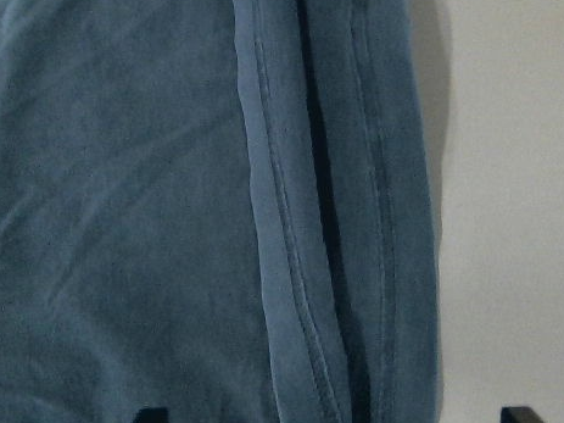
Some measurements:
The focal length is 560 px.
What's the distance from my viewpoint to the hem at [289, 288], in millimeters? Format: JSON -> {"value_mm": 228}
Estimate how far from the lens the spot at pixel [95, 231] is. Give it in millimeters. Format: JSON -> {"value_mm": 258}
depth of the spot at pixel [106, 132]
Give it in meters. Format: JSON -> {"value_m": 0.262}
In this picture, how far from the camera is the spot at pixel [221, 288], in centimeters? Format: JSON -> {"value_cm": 24.4}
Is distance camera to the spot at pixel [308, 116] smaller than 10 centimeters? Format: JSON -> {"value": false}
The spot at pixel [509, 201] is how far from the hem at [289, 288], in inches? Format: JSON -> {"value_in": 3.6}
